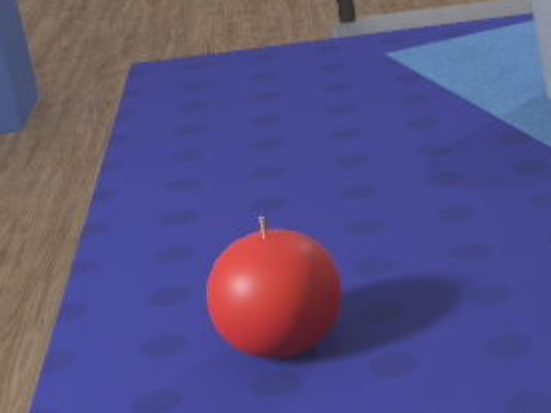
From the viewpoint of this photo, the surface at [283, 211] is 30.1 in away.
Measured in 3D, the distance from the surface at [253, 337] to the surface at [289, 239] is 1.8 in.
The estimated depth of the surface at [289, 239] from the camera is 23.3 in.
